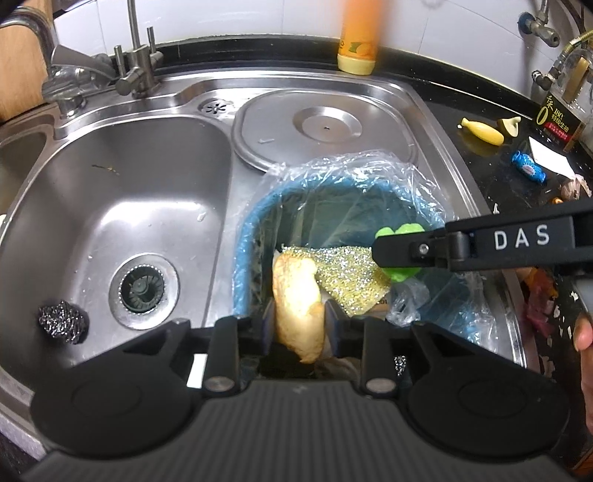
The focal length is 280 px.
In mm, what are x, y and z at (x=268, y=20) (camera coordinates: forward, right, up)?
(313, -46, 321)

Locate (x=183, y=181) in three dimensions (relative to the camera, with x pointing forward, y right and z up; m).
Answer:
(0.361, -0.164, 0.079)

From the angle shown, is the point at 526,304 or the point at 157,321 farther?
the point at 157,321

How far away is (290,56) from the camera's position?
0.35 metres

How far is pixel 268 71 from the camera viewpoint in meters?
0.32

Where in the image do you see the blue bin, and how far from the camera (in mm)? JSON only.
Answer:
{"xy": [245, 237], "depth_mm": 188}

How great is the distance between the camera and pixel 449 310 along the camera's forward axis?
184mm

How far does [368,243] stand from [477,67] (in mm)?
415

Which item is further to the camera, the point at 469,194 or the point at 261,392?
the point at 469,194

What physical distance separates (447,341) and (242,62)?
42.6 cm

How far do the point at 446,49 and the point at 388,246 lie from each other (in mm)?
427

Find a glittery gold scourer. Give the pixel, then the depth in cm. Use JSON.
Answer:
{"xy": [352, 274], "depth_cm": 22.5}

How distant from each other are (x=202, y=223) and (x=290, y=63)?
0.27 meters

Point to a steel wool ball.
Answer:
(63,323)

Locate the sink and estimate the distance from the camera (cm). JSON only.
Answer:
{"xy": [111, 223], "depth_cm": 36.3}

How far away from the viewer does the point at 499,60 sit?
0.33 meters

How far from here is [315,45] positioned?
33.9 cm

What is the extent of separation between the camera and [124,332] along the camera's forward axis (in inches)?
11.41

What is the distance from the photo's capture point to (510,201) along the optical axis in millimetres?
231

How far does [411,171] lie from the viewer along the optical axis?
220 millimetres

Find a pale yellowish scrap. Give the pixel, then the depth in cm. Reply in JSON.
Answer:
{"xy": [298, 297], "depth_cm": 14.8}

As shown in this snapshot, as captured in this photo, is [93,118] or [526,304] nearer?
[526,304]

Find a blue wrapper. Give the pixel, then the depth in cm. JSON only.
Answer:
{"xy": [528, 167], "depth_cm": 25.0}
